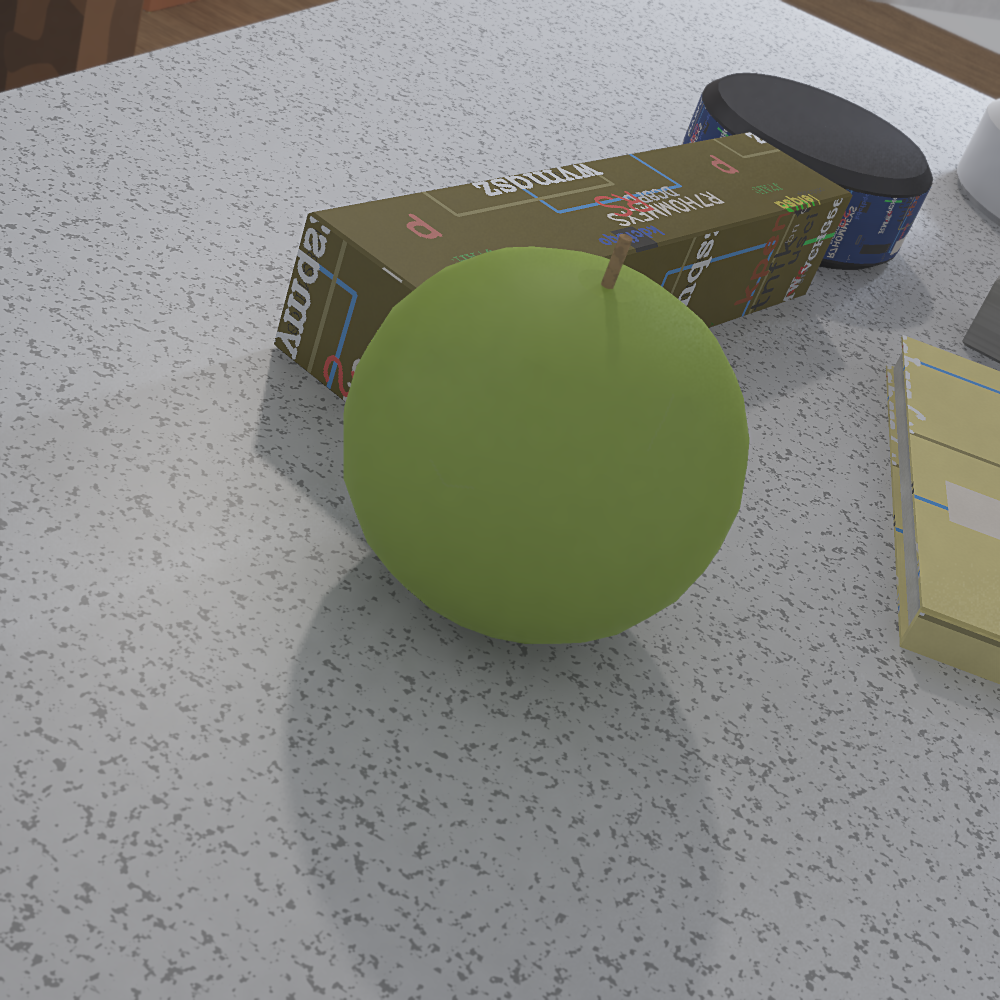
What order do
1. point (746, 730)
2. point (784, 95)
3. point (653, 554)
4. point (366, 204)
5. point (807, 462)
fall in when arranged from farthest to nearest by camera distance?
point (784, 95)
point (807, 462)
point (366, 204)
point (746, 730)
point (653, 554)

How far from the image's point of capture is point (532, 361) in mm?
270

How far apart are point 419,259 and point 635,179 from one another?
4.07 inches

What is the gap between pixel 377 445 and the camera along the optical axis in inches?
11.12

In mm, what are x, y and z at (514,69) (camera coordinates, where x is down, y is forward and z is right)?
(-163, 589, 5)

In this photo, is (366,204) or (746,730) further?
(366,204)

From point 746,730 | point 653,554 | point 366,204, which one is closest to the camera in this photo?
point 653,554

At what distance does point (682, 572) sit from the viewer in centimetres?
28.8

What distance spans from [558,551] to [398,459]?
0.109 feet

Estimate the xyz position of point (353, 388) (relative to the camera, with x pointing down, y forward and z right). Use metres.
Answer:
(-0.021, 0.297, -0.028)

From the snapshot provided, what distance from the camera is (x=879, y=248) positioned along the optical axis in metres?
0.525

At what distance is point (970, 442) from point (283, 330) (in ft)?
0.621

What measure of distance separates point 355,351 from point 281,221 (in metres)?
0.088

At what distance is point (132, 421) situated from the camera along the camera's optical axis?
335 millimetres

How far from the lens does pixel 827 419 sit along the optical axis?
436 mm

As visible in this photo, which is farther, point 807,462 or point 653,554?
point 807,462

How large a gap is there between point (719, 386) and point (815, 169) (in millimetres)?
240

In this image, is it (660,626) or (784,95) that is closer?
(660,626)

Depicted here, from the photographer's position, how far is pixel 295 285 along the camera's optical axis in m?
0.366

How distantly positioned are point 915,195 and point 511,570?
0.986ft

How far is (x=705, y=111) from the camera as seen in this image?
0.525 metres

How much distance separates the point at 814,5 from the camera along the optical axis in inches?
177.51

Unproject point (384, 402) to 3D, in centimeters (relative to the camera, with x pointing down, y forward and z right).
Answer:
(-1.8, 28.2, -2.1)
